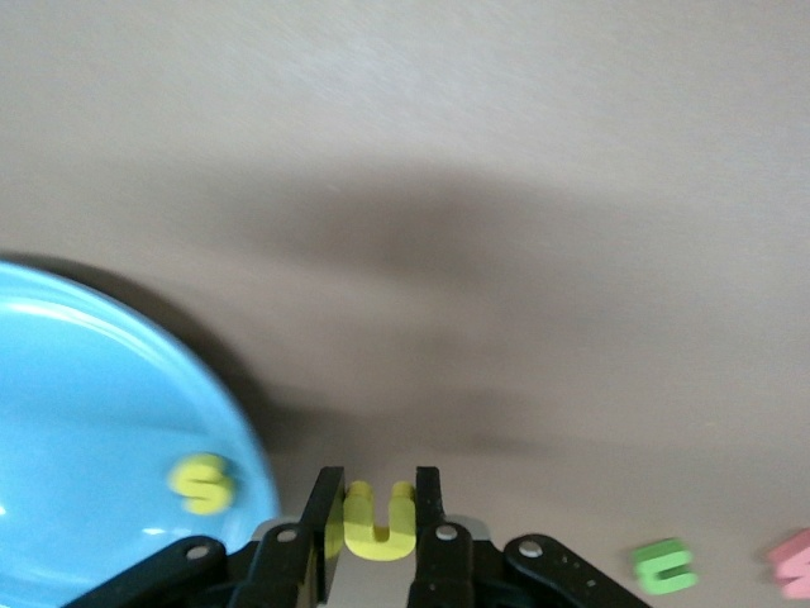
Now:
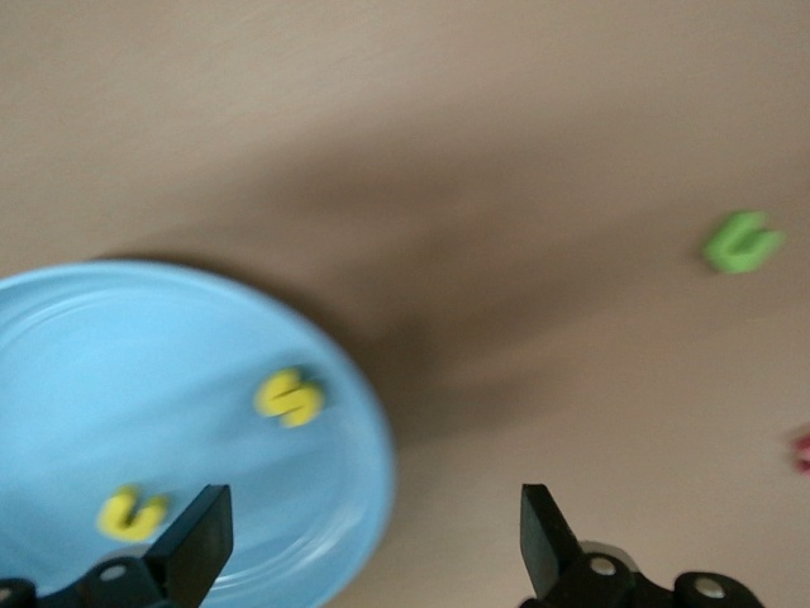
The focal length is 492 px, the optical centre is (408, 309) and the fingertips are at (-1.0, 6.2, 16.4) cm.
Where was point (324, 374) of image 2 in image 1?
[243, 476]
